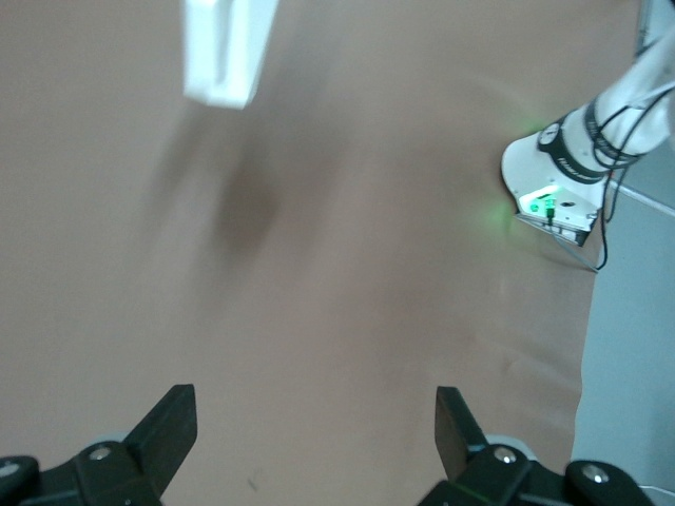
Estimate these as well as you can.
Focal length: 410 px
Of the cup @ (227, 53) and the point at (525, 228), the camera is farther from the point at (525, 228).
